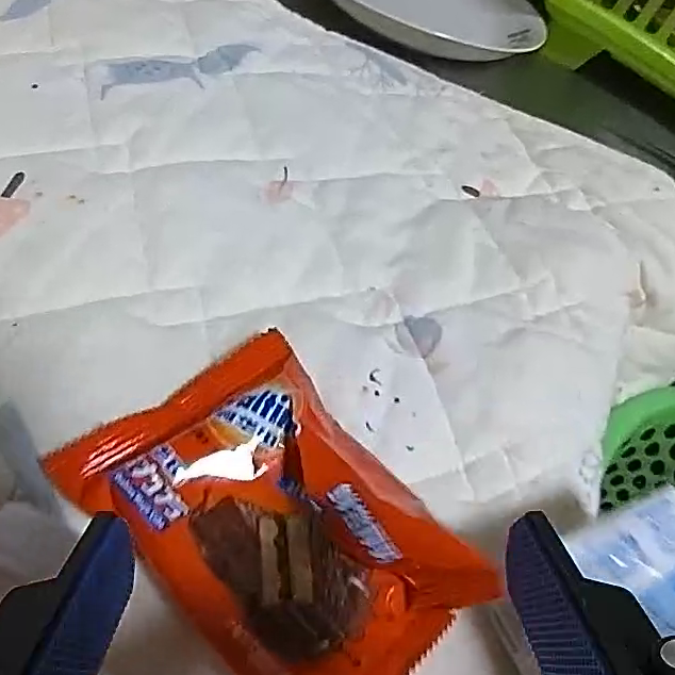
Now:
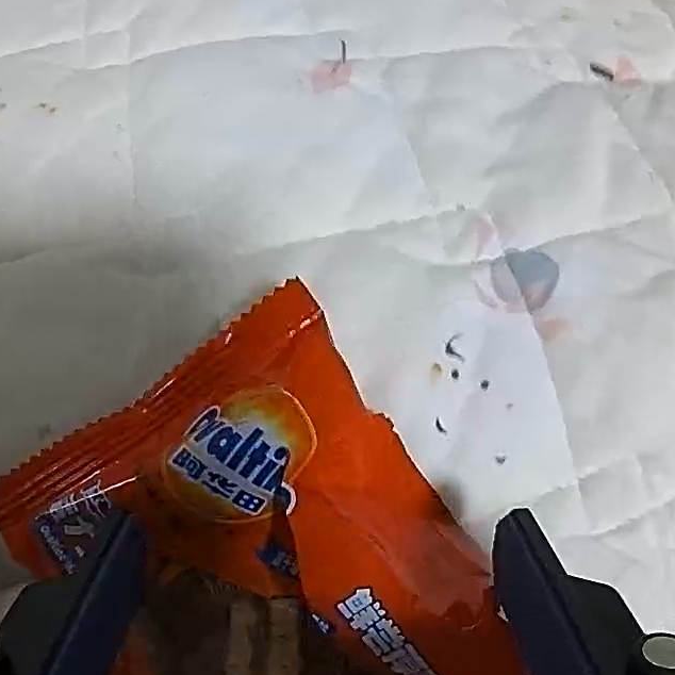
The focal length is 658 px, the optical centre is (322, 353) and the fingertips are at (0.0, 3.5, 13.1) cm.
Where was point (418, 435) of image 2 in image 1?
[356, 431]
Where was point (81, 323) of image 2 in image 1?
[117, 353]
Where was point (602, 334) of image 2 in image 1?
[474, 370]
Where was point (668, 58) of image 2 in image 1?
[521, 178]
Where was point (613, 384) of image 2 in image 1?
[484, 402]
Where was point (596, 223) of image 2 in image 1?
[467, 298]
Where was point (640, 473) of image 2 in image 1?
[506, 461]
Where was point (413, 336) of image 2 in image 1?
[347, 369]
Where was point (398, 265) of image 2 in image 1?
[333, 324]
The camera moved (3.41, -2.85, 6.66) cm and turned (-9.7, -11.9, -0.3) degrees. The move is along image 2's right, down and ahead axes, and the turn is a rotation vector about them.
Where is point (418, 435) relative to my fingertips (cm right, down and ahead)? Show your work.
Match in image 1: (356, 431)
Lens distortion: small
Corrected for the turn = (356, 431) rotated by (9.7, 11.9, 0.3) degrees = (496, 320)
Shift in y = 320 − 435 = -115 px
Pixels from centre = 320 − 353 = -33 px
Depth = (focal length × move down − pixels from centre × move ahead) ÷ shift = (658 × (-2.85) − (-33) × 6.66) ÷ (-115) = (-1875.3 − (-219.78)) ÷ (-115) = -1655.52 ÷ (-115) = 14.4 cm
Right of the camera = (x − centre x) × depth ÷ focal length = (418 − 322) × 14.4 ÷ 658 = 2.1 cm
Down from the camera = (y − centre y) × depth ÷ focal length = (435 − 353) × 14.4 ÷ 658 = 1.8 cm
From the fingertips = (right, down, depth) − fingertips = (2.1, 1.8, 14.4) − (0.0, 3.5, 13.1) = (2.1, -1.7, 1.3) cm
Is that point where the fingertips would close? no
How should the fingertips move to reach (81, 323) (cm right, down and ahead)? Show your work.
Match in image 1: (117, 353)
Lens distortion: small
Corrected for the turn = (117, 353) rotated by (9.7, 11.9, 0.3) degrees = (259, 242)
Shift in x = 259 − 81 = 178 px
Pixels from centre = 259 − 322 = -63 px
Depth = (focal length × move right − pixels from centre × move ahead) ÷ shift = (658 × 3.41 − (-63) × 6.66) ÷ 178 = (2243.78 − (-419.58)) ÷ 178 = 2663.36 ÷ 178 = 15.0 cm
Right of the camera ≈ -5.7 cm
Down from the camera ≈ -0.7 cm
From the fingertips = (right, down, depth) − fingertips = (-5.7, -0.7, 15.0) − (0.0, 3.5, 13.1) = (-5.7, -4.2, 1.9) cm
Is that point where the fingertips would close? no
